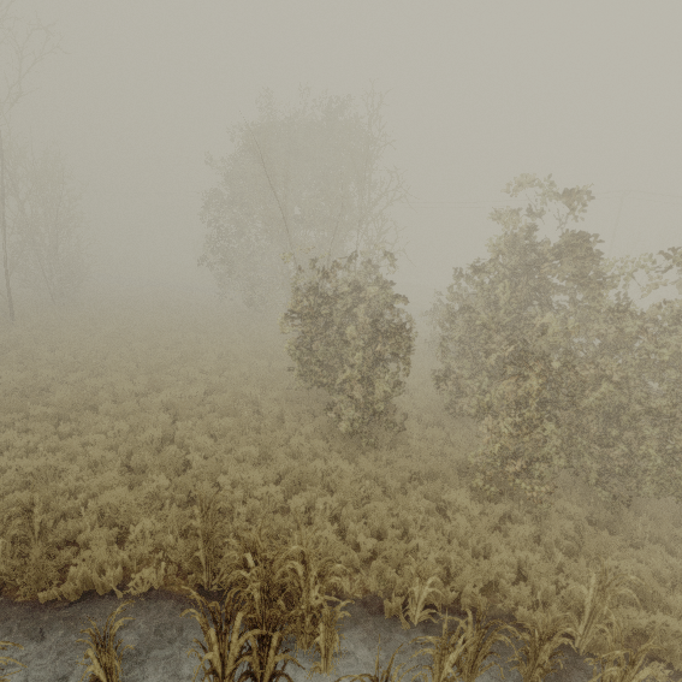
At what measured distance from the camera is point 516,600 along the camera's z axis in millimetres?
6218

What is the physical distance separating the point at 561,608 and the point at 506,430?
2984 millimetres

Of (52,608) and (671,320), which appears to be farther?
(671,320)

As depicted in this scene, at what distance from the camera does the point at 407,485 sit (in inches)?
352

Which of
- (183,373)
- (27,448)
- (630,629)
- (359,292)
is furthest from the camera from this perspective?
(183,373)

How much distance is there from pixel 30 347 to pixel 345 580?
17150 mm

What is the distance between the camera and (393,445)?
1092cm

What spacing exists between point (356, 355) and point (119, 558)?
6.27 meters

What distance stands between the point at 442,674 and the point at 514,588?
7.63 ft

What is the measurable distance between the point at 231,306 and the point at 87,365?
16.1 meters

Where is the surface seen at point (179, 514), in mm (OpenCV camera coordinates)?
(-2965, 3186, 6894)

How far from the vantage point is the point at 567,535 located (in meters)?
7.89

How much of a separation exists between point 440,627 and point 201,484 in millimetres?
5186

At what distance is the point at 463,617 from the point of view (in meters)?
5.91

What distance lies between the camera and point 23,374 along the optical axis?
1278cm

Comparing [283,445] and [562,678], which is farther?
[283,445]

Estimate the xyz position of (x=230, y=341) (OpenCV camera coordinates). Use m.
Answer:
(-5.84, 0.03, 20.14)

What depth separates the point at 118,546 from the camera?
6684 millimetres

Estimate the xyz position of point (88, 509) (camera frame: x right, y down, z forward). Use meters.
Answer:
(-4.84, 3.23, 7.16)

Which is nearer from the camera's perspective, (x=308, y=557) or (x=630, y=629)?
(x=308, y=557)

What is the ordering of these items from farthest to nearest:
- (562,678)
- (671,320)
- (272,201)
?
(272,201)
(671,320)
(562,678)

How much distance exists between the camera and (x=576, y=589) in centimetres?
622

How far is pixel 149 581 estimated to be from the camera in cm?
583
